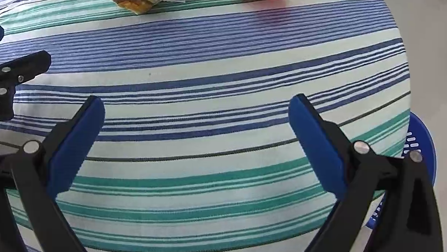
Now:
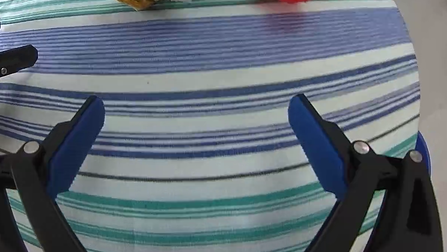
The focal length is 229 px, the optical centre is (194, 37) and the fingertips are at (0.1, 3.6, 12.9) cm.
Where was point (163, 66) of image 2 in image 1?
[163, 60]
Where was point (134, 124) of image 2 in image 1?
[138, 110]
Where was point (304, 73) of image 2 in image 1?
[293, 59]
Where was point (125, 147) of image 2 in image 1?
[131, 131]
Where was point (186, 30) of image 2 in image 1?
[182, 28]
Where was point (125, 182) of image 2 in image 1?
[132, 163]
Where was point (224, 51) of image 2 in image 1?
[218, 44]
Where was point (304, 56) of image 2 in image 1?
[291, 44]
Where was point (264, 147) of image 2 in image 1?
[258, 124]
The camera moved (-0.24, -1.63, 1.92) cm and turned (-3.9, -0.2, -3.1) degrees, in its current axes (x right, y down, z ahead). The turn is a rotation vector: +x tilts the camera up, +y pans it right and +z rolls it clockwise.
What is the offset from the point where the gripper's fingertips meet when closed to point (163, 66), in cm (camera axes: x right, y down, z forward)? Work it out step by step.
Match in image 1: (163, 60)
Lens distortion: small
Corrected for the turn = (163, 60) rotated by (3.9, 0.2, 3.1) degrees = (163, 43)
Parallax in y = 43 - 66 = -23 px
Pixels from centre = 43 - 37 = 6 px
Depth = (focal length * move down - pixels from centre * move ahead) / parallax = (229 * (-1.63) - 6 * 1.92) / (-23) = (-373.27 - 11.52) / (-23) = -384.79 / (-23) = 16.7 cm
Right of the camera = (x - centre x) * depth / focal length = (163 - 194) * 16.7 / 229 = -2.3 cm
Down from the camera = (y - centre y) * depth / focal length = (66 - 37) * 16.7 / 229 = 2.1 cm
Offset = (right, down, depth) - fingertips = (-2.3, 2.1, 16.7) - (0.1, 3.6, 12.9) = (-2.4, -1.5, 3.8) cm
If I closed now, would that point be between the fingertips? no
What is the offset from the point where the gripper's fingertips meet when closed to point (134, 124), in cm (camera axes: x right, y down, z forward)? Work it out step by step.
Match in image 1: (138, 110)
Lens distortion: small
Corrected for the turn = (138, 110) rotated by (3.9, 0.2, 3.1) degrees = (137, 90)
Parallax in y = 90 - 124 = -34 px
Pixels from centre = 90 - 37 = 53 px
Depth = (focal length * move down - pixels from centre * move ahead) / parallax = (229 * (-1.63) - 53 * 1.92) / (-34) = (-373.27 - 101.76) / (-34) = -475.03 / (-34) = 14.0 cm
Right of the camera ≈ -4.0 cm
Down from the camera ≈ 5.7 cm
Offset = (right, down, depth) - fingertips = (-4.0, 5.7, 14.0) - (0.1, 3.6, 12.9) = (-4.1, 2.1, 1.1) cm
If I closed now, would that point be between the fingertips? no
